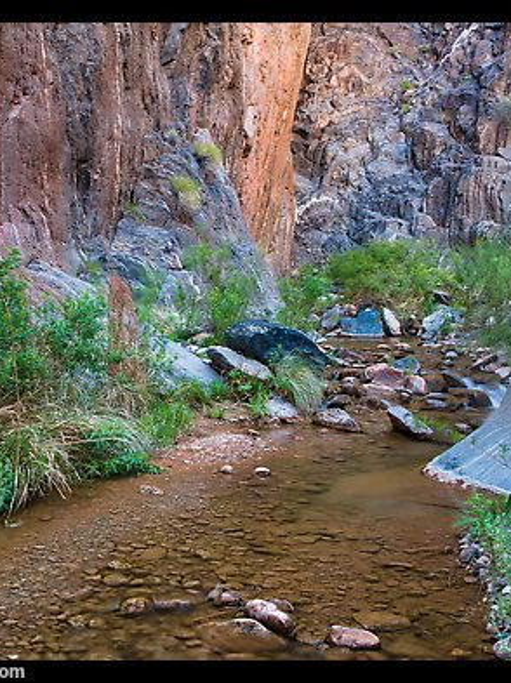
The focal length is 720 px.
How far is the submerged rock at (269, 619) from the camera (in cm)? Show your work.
Edge pixels: (247, 600), (294, 631)
Real size ≈ 26.6 cm
Size in pixels = √((294 - 247)² + (631 - 600)²) = 56 px
Distance = focal length · real size / size in pixels = 720 · 26.6 / 56 = 342.0 cm
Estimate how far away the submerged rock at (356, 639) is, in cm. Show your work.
Edge pixels: (326, 635), (380, 643)
Real size ≈ 24.5 cm
Size in pixels = √((380 - 326)² + (643 - 635)²) = 55 px
Distance = focal length · real size / size in pixels = 720 · 24.5 / 55 = 320.7 cm
